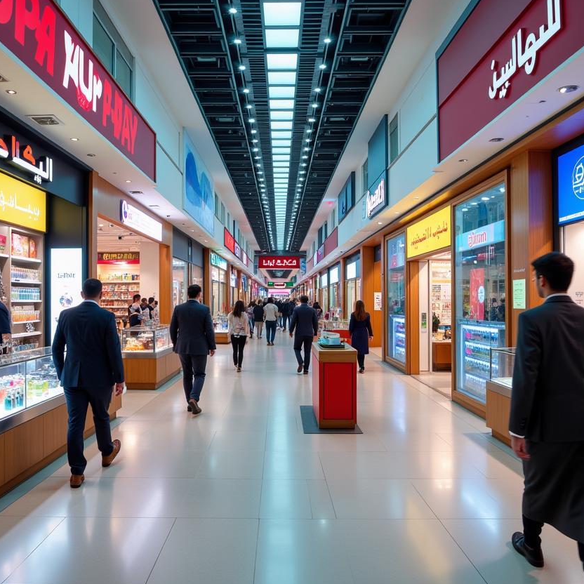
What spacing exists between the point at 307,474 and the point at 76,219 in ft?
16.3

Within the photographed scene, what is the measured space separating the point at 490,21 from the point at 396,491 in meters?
4.62

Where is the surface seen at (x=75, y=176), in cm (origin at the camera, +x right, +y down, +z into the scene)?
(-308, -164, 696)

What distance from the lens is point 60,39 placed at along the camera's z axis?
4542 millimetres

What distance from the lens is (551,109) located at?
4565 mm

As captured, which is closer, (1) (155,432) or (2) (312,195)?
(1) (155,432)

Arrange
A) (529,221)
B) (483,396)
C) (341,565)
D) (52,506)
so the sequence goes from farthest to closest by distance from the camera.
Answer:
(483,396), (529,221), (52,506), (341,565)

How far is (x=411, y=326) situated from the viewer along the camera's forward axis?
1094 centimetres

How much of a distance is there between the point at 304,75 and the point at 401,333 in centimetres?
615

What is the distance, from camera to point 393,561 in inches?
117

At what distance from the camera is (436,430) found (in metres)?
6.13

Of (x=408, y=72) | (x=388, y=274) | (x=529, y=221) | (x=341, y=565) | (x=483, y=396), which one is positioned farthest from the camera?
(x=388, y=274)

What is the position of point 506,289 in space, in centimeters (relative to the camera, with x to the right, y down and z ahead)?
(256, -3, 617)

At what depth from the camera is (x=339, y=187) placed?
18.2m

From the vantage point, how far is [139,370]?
27.7 feet

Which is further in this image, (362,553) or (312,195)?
(312,195)

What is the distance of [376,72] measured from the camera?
8344 millimetres

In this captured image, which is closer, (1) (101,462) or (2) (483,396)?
(1) (101,462)

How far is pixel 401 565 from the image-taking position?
2.94m

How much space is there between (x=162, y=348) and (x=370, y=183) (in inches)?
241

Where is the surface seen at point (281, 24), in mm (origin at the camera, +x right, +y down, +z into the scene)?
(-148, -3803, 7060)

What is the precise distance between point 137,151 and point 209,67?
7.62 ft

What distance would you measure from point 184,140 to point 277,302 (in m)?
21.9
